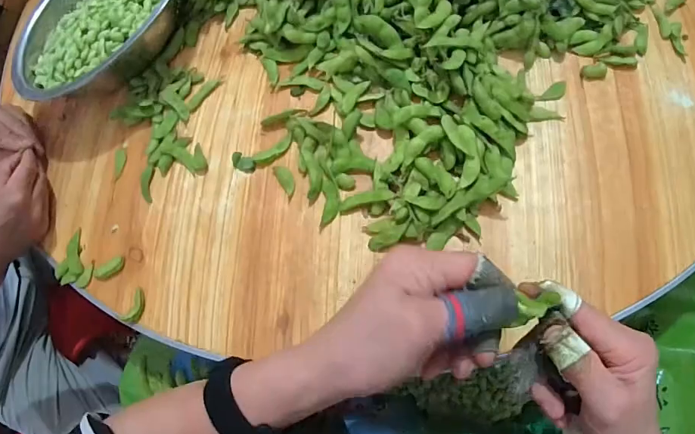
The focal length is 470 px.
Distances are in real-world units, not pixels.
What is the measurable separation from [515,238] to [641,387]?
0.163 metres

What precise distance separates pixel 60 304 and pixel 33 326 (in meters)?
0.107

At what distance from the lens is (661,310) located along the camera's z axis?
1.481 ft

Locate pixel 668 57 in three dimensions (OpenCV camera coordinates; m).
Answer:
(0.330, -0.183, 0.385)

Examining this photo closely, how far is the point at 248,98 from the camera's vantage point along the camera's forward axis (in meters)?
0.434

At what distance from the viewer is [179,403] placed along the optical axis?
249mm

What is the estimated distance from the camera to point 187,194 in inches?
16.30

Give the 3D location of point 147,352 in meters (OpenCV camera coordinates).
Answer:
(-0.251, 0.158, 0.518)

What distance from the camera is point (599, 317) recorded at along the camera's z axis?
0.792ft

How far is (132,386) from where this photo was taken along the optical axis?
49.3 centimetres

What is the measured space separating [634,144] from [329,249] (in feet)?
0.961

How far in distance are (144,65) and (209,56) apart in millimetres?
72

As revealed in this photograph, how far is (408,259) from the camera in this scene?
0.808ft

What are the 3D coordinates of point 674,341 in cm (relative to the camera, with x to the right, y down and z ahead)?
(37.7, 13.4, 42.6)

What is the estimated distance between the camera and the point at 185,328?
374mm

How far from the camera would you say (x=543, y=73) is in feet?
1.305

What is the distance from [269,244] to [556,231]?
239 millimetres
